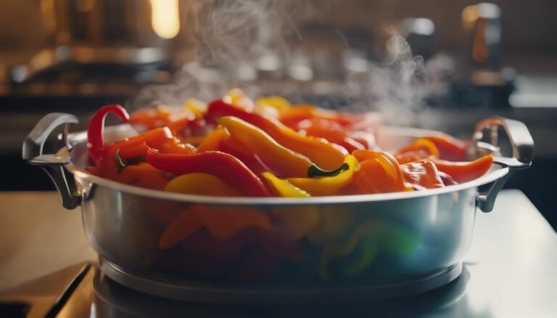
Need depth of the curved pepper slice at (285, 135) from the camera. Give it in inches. 33.5 in from the camera.
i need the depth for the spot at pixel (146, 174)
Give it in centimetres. I'd estimate 77.4 cm.
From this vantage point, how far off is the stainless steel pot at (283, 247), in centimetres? Looks like 69.1 cm.
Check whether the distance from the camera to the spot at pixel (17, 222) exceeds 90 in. no
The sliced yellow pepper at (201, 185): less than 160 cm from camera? yes
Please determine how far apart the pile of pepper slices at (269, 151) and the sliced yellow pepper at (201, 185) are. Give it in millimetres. Close to 75 mm.
